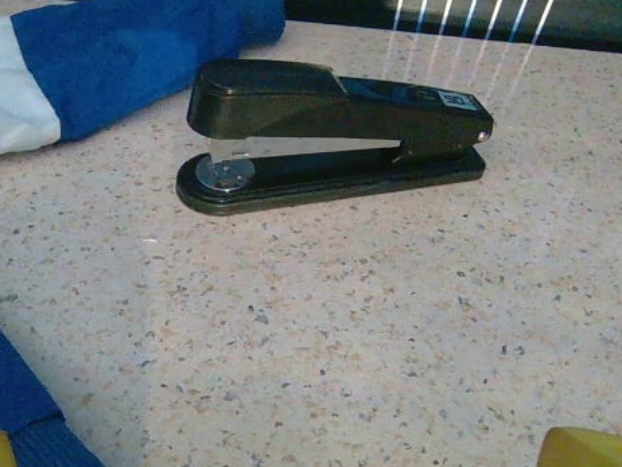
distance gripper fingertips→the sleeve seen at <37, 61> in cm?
30.0

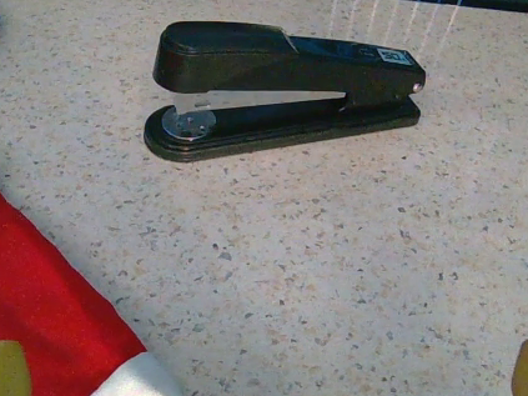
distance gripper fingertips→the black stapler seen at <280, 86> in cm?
17.4

